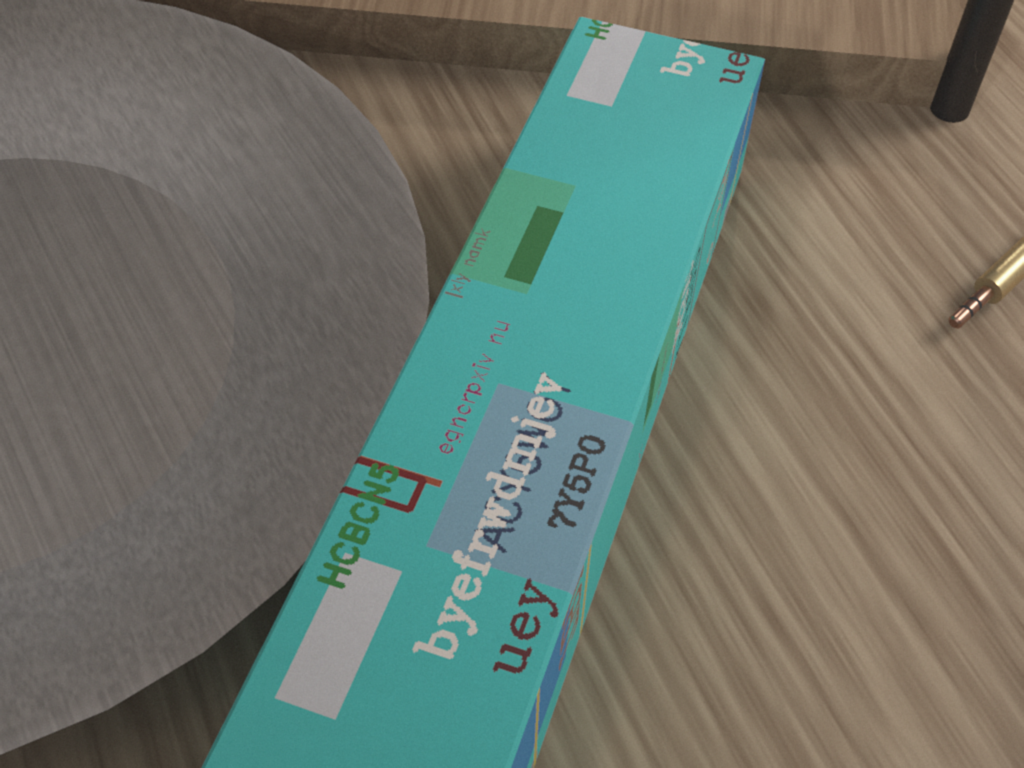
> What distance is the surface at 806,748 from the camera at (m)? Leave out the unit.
0.233
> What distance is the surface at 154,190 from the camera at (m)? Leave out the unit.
0.310
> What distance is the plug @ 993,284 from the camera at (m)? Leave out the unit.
0.290
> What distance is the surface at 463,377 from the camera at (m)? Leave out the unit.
0.236
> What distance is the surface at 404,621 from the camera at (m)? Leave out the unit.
0.207
